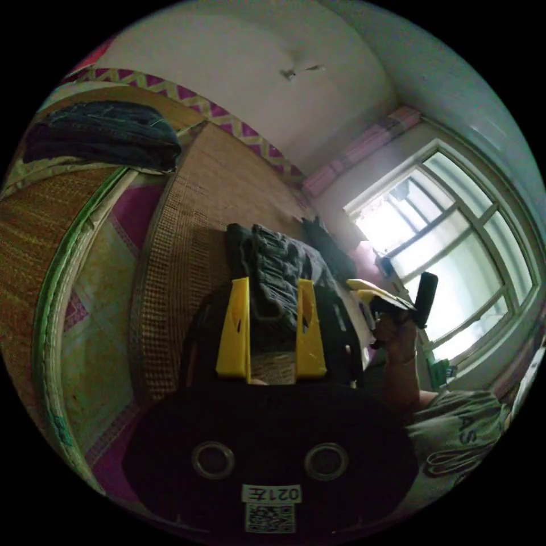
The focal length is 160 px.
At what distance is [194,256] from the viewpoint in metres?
0.28

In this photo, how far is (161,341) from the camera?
17.0 cm

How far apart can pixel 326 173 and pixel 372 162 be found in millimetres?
661

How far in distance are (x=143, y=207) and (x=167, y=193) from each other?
0.230 ft

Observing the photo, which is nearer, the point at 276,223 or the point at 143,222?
the point at 143,222

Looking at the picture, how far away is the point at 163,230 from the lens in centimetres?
25.4

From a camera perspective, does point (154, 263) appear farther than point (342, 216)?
No

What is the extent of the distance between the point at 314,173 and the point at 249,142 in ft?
3.15

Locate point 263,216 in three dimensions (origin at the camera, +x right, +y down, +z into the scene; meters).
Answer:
(-0.055, -0.245, 0.632)

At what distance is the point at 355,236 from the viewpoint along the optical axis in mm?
1739

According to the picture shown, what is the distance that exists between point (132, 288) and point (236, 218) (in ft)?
1.18

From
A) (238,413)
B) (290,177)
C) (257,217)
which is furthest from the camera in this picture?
(290,177)

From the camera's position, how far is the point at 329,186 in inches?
76.12

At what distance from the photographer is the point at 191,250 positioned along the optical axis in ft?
0.94

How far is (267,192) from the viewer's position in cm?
87.7

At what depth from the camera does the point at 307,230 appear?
974 mm

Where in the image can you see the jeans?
[273,267]

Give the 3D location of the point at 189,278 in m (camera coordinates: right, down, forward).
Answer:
(-0.150, 0.003, 0.252)
